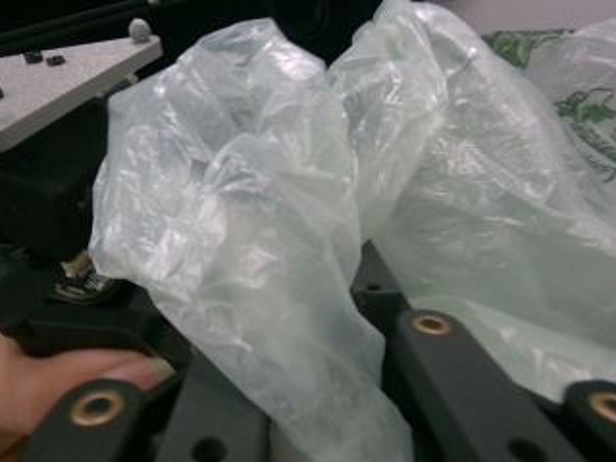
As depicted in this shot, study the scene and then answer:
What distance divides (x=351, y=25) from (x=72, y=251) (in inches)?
65.86

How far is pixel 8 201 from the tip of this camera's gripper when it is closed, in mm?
77

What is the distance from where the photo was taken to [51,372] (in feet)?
0.36

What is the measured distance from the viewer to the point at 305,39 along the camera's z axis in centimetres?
161.1

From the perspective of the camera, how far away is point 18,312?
11.0cm

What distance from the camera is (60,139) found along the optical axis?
0.339ft

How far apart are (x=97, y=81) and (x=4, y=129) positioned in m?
0.03

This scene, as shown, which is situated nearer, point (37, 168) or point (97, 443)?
point (97, 443)

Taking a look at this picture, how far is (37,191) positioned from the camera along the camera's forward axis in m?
0.09

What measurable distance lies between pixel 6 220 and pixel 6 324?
2.9 centimetres

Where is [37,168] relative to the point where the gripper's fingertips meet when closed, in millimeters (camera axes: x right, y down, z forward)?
(-65, -22, -17)

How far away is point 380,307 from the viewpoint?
80mm

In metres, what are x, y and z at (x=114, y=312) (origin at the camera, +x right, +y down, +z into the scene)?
(-0.054, 0.023, 0.112)

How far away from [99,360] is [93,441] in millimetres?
70

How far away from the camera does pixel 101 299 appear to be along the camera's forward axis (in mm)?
113

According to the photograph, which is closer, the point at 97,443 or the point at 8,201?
the point at 97,443

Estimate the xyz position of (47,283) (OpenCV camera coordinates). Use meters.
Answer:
(-0.076, 0.015, 0.116)

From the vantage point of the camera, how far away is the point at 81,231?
0.358 ft

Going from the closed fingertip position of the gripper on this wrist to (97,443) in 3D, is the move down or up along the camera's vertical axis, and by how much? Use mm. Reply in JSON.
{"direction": "down", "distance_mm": 18}

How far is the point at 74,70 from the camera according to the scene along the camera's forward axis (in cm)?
10.3

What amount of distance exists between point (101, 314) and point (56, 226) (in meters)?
0.03

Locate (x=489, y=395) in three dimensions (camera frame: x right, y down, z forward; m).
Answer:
(0.023, 0.021, 0.055)
